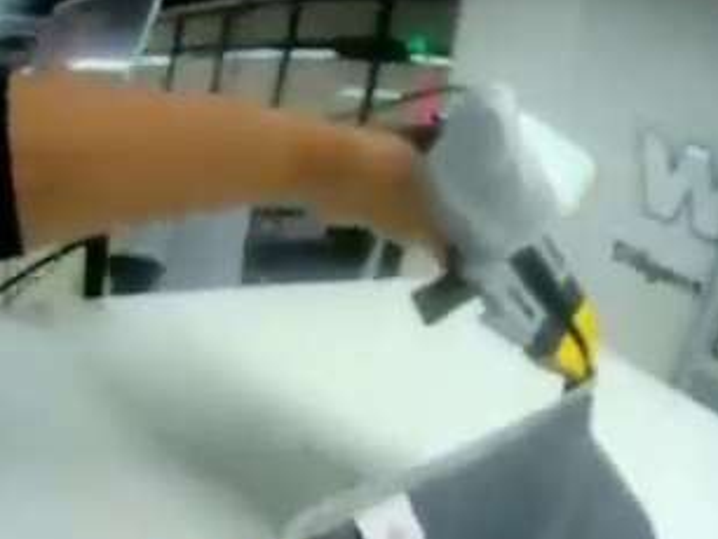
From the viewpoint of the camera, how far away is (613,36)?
2299mm

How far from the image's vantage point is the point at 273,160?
0.26 metres

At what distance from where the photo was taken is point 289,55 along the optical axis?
4256mm

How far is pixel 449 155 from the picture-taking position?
0.23 m

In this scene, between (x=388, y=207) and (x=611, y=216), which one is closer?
(x=388, y=207)

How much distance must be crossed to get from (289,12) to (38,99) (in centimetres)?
466.4

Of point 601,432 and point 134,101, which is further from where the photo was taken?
point 601,432

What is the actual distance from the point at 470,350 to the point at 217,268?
1.76 meters

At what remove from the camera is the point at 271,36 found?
171.48 inches

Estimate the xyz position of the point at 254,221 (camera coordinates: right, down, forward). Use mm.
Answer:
(-466, -222, 2229)

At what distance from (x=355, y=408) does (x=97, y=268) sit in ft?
1.44

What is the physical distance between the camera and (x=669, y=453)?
547mm

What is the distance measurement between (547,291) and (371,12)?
4.09 metres

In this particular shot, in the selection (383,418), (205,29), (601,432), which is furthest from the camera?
(205,29)

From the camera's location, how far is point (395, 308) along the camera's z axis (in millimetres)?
795

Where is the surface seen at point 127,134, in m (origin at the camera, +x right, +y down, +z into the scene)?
(-0.106, -0.067, 0.213)

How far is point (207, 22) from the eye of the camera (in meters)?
4.76

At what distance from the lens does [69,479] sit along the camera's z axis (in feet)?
0.81

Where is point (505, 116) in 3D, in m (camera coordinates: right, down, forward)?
(0.065, -0.067, 0.203)

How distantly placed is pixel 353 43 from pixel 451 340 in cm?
376.1

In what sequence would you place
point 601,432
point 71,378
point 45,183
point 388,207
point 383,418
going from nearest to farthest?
point 45,183
point 388,207
point 71,378
point 383,418
point 601,432

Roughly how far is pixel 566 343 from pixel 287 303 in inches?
17.64

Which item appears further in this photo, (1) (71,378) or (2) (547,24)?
(2) (547,24)
